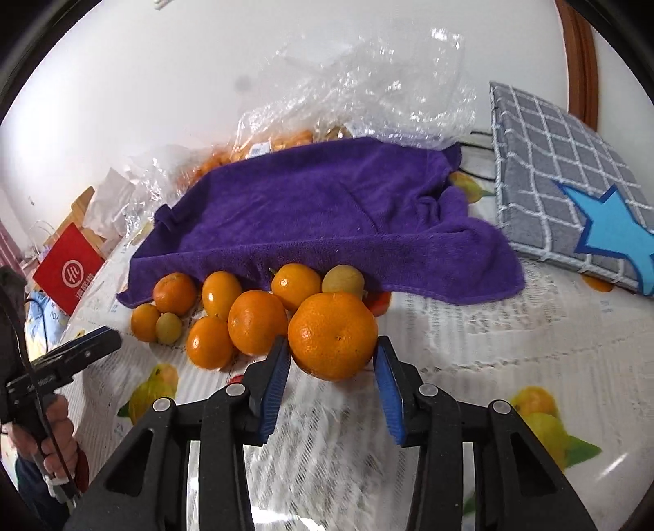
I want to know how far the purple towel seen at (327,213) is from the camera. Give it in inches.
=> 9.2 in, roughly.
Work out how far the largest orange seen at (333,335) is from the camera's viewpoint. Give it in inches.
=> Estimated at 4.0 in.
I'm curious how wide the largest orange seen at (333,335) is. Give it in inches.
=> Looks like 1.6 in.
